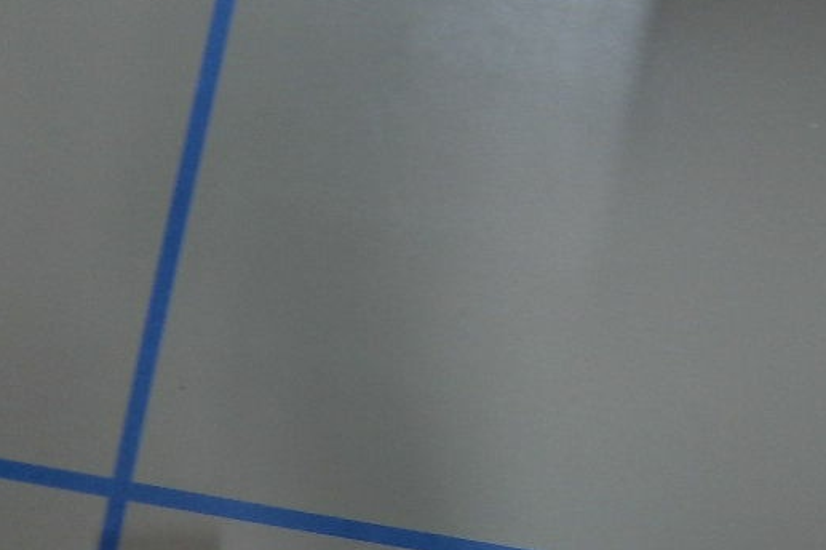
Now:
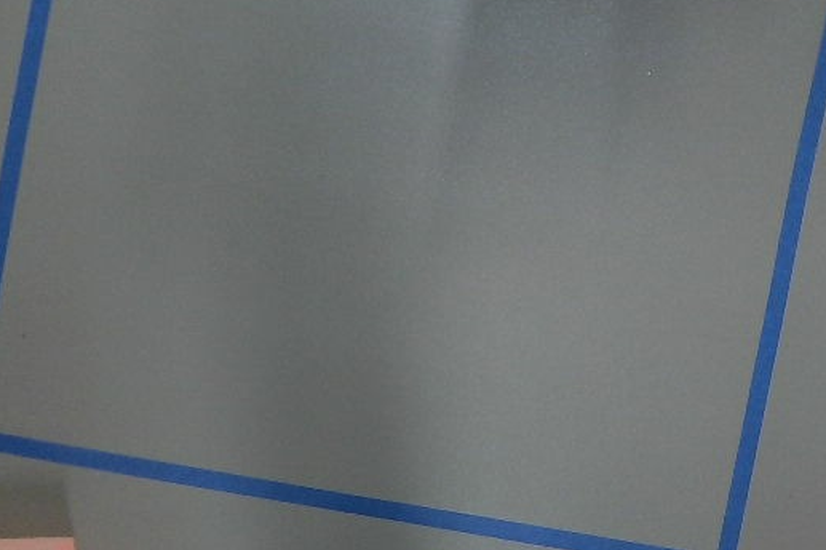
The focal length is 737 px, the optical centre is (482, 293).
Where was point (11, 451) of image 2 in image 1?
[164, 503]
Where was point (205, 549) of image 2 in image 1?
out of view
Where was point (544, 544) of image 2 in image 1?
out of view
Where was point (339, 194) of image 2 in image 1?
[494, 245]
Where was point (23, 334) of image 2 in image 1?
[176, 386]
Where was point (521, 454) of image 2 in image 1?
[674, 506]
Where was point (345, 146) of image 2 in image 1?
[501, 196]
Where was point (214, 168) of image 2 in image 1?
[369, 219]
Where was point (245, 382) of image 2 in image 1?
[398, 434]
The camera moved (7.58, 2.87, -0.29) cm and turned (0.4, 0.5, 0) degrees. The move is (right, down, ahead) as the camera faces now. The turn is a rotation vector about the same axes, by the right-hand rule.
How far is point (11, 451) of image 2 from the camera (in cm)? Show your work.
Same point in image 1: (164, 503)
Lens distortion: small
Without the rotation = (164, 503) rotated by (-0.4, -0.5, 0) degrees = (156, 509)
Parallax in x = 156 - 11 = 145 px
Pixels from centre = 156 - 482 = -326 px
Depth = (focal length * move right - pixels from centre * move ahead) / parallax = (737 * 7.58 - (-326) * (-0.29)) / 145 = (5586.46 - 94.54) / 145 = 5491.92 / 145 = 37.9 cm
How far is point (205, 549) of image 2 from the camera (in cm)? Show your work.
Same point in image 1: out of view, so can't triangulate
Estimated depth ~ 38.3 cm
